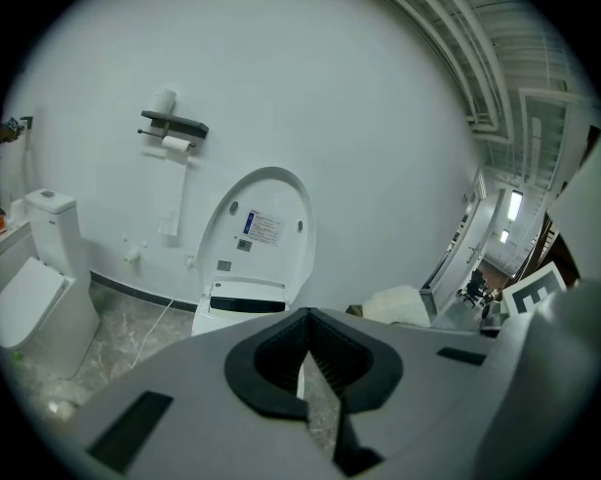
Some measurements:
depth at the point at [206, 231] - 409 millimeters
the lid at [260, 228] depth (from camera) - 546 millimeters
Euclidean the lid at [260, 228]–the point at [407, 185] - 1011 millimeters
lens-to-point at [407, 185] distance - 858 millimeters
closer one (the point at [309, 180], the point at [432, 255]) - the point at [309, 180]
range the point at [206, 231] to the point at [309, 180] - 505 millimeters
